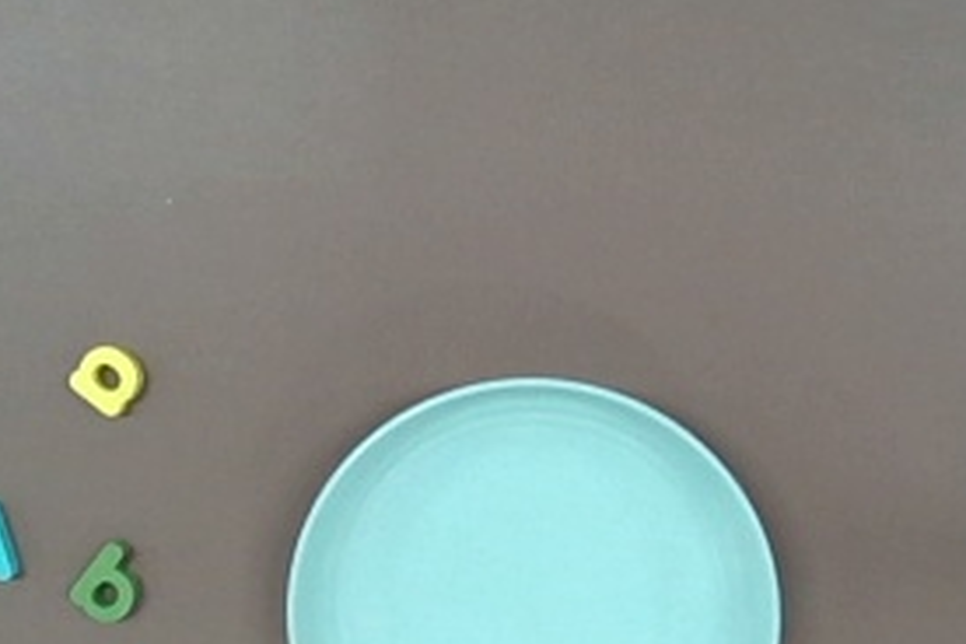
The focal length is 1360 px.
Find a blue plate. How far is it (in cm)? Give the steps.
Location: (530, 596)
Opposite edges: (288, 616), (778, 616)
Apparent span = 778 - 288 = 490 px
Actual span: about 19.7 cm
Depth = focal length * actual span / apparent span = 1360 * 19.7 / 490 = 54.7 cm
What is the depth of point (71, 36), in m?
0.529
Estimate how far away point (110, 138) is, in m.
0.536
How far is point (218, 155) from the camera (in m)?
0.536
